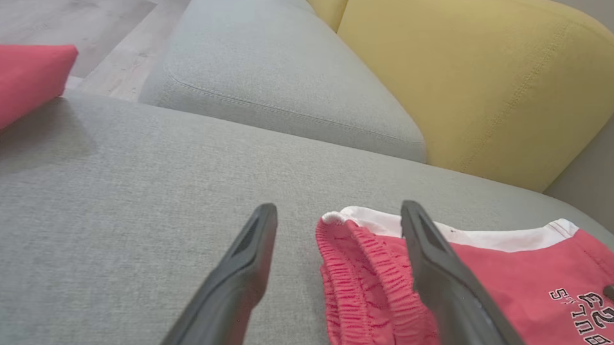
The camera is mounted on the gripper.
Please tell me the depth of pixel (548, 17) as seen from the camera. I need it in inches. Reply in plain English.
Pixel (548, 17) sits about 21.4 in away.

Along the viewing direction, how far away is pixel (139, 108) in inches? Reply in plain English.
13.5 in from the camera.

I need to know: is pixel (609, 239) over 50 in from the camera?
No

Quick one: depth of pixel (249, 200) in inches? Reply in plain English.
Pixel (249, 200) sits about 10.1 in away.

